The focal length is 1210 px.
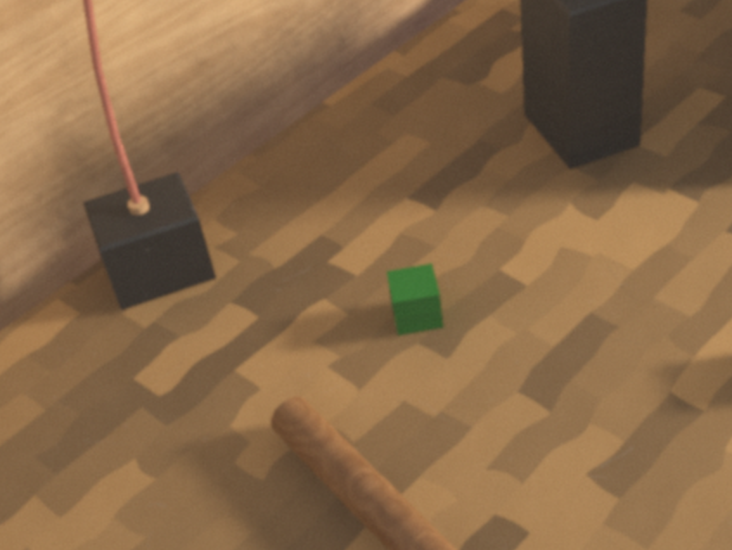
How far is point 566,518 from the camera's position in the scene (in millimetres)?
631

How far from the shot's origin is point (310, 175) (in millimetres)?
873

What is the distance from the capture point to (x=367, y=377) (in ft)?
2.370

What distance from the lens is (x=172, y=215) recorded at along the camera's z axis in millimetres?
771

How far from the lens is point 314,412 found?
678 millimetres

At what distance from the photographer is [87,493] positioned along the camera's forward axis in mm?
684

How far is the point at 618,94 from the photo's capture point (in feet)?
2.666

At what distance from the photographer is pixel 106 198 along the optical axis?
792 mm

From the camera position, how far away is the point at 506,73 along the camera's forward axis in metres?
0.936
